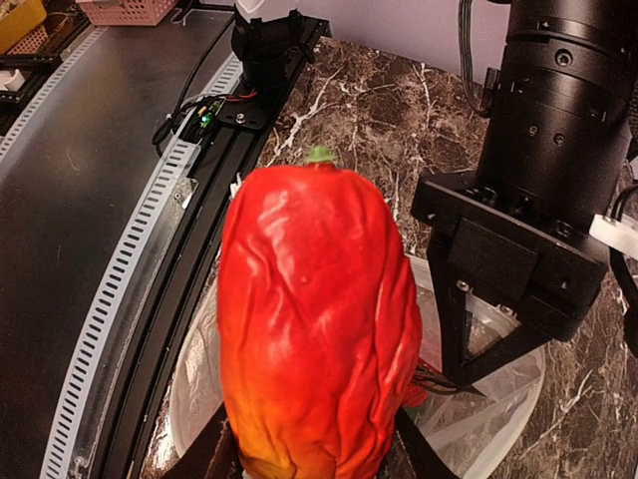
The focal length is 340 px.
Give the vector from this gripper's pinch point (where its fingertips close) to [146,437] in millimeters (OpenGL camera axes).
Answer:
(-179, -163, -206)

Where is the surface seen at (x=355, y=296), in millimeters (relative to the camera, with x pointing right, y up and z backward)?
(9, -11, -64)

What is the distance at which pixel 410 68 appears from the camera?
525 millimetres

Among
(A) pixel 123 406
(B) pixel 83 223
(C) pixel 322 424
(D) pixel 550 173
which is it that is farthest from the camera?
(B) pixel 83 223

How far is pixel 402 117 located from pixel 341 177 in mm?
463

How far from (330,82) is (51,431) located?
0.625m

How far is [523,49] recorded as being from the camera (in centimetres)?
8.7

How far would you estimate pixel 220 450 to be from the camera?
0.217 ft

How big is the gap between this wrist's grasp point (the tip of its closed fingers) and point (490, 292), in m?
0.072

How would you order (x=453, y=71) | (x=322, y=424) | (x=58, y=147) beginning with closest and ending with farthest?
(x=322, y=424) < (x=58, y=147) < (x=453, y=71)

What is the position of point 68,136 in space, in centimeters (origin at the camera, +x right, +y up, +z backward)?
(-38.8, 16.7, -43.7)

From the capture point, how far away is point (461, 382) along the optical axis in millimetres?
147

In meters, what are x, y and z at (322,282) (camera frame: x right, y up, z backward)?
(0.002, -0.008, -0.063)

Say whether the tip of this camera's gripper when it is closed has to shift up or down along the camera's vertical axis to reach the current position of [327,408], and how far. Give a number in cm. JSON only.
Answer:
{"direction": "up", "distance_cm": 1.9}

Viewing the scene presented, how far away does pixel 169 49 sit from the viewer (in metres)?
0.515

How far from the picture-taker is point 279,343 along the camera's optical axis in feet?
0.198

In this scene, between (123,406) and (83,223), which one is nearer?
(123,406)

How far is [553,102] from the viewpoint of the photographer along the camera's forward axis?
0.269ft

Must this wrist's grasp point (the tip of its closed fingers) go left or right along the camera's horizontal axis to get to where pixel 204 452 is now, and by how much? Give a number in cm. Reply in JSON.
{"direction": "left", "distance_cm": 2.4}

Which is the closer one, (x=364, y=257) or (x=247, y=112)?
(x=364, y=257)

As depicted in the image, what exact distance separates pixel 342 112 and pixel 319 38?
0.194m

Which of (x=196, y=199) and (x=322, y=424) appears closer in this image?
(x=322, y=424)

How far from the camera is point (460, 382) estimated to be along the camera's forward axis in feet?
0.485

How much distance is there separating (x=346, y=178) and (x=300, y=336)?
1.27 inches

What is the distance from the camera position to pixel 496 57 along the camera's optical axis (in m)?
0.518

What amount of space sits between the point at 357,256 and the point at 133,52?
666 mm

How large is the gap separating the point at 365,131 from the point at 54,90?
578 millimetres
